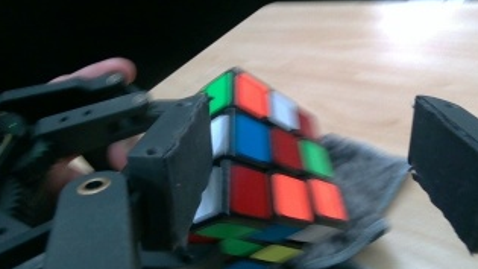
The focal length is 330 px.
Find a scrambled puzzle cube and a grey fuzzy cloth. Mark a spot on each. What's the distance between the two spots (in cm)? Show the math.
Scrambled puzzle cube: at (272, 208), depth ~ 11.4 cm
Grey fuzzy cloth: at (371, 172), depth ~ 25.7 cm
Offset across the image ~ 7.4 cm
Depth offset = 25.7 - 11.4 = 14.3 cm
Distance = sqrt(offset across the image**2 + depth offset**2) = sqrt(7.4**2 + 14.3**2) = 16.1 cm
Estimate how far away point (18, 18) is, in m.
0.835
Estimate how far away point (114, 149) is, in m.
0.164
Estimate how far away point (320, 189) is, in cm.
13.8
